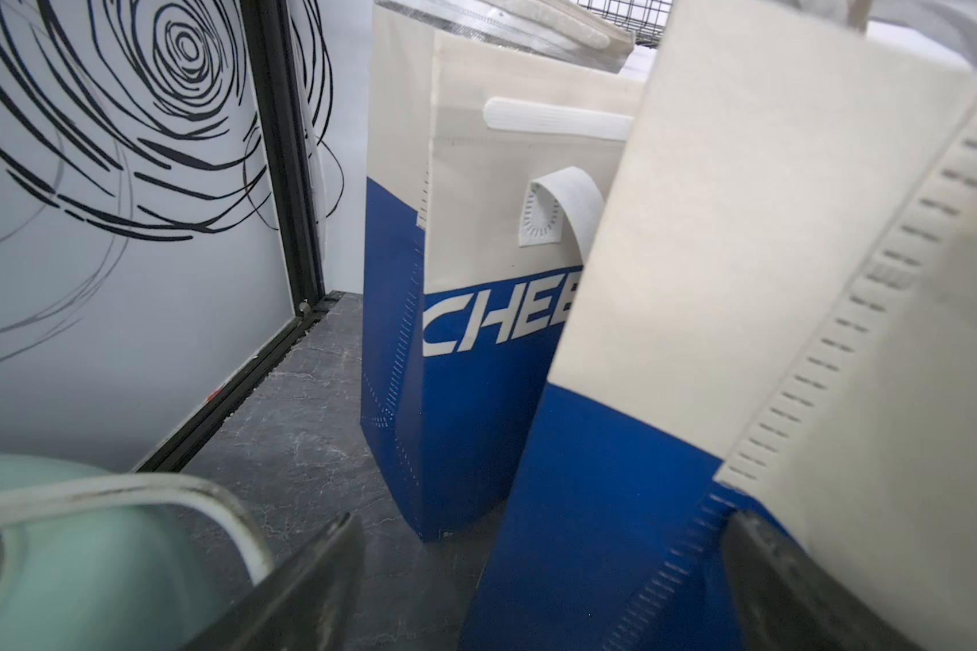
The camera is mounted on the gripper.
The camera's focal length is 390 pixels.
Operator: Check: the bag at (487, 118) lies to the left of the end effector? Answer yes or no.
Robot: Yes
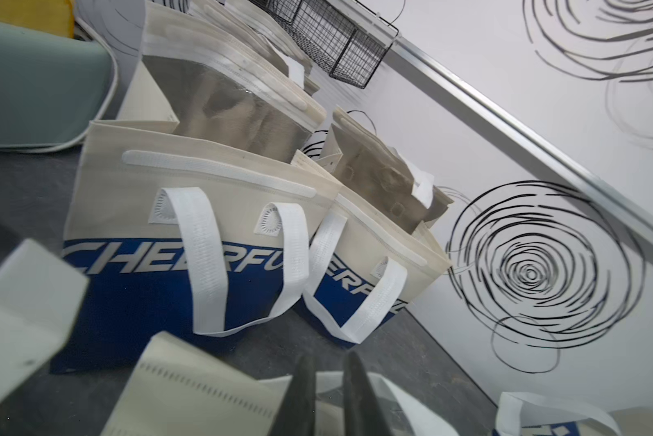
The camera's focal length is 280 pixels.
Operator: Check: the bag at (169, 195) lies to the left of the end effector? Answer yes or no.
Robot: Yes
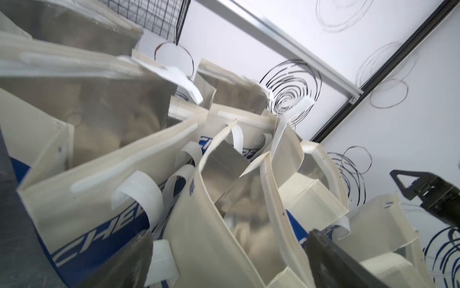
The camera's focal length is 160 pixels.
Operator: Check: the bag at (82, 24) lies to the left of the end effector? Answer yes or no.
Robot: Yes
